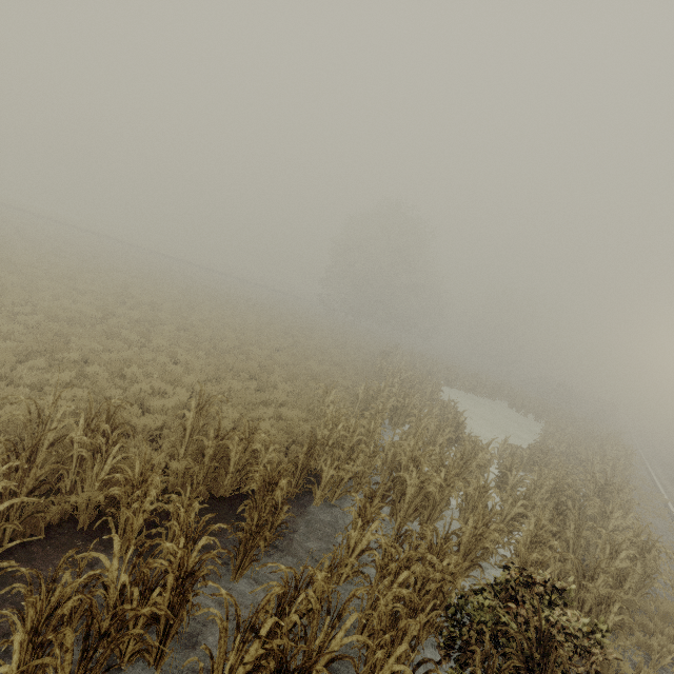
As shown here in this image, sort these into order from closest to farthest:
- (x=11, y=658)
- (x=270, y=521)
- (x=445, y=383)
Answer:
(x=11, y=658)
(x=270, y=521)
(x=445, y=383)

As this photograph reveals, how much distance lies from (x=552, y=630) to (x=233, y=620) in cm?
433

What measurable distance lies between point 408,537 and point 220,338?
45.8 feet

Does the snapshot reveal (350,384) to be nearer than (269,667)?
No

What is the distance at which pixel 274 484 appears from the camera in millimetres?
6016

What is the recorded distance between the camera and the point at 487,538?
267 inches

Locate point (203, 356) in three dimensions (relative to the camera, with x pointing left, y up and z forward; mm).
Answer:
(5466, -799, 13828)

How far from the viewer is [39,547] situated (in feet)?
15.8

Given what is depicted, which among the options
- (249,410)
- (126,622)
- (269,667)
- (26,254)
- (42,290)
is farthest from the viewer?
(26,254)

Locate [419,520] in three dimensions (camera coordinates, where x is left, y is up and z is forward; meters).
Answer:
(-2.17, -4.82, 8.84)

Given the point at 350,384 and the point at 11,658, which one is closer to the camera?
the point at 11,658

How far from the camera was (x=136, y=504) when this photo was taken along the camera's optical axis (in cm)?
470

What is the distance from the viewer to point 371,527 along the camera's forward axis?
19.1 feet

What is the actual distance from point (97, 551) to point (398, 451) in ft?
23.0

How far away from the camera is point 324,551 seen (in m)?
6.75

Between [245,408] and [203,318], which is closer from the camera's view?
[245,408]

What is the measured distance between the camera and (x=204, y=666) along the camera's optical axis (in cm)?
425

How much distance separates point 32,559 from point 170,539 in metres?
1.70
